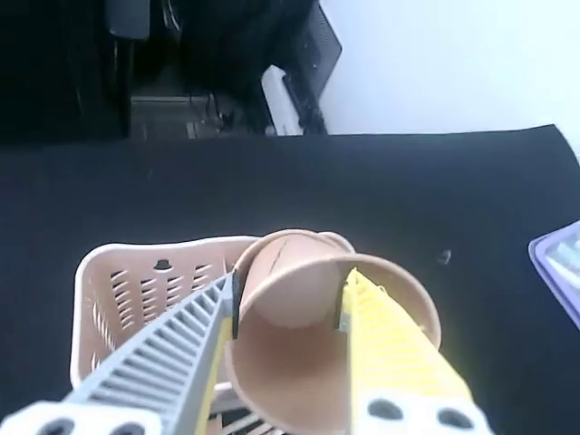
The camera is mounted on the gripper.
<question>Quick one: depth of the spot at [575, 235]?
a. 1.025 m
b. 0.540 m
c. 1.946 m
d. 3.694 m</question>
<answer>b.</answer>
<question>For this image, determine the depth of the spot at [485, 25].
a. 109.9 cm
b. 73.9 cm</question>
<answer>b.</answer>
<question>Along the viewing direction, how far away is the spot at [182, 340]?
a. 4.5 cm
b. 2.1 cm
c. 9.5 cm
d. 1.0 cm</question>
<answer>c.</answer>
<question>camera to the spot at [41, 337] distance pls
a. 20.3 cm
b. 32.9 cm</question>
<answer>b.</answer>
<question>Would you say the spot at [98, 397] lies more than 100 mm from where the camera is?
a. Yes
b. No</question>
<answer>b.</answer>
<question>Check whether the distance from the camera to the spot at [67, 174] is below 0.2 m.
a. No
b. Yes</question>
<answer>a.</answer>
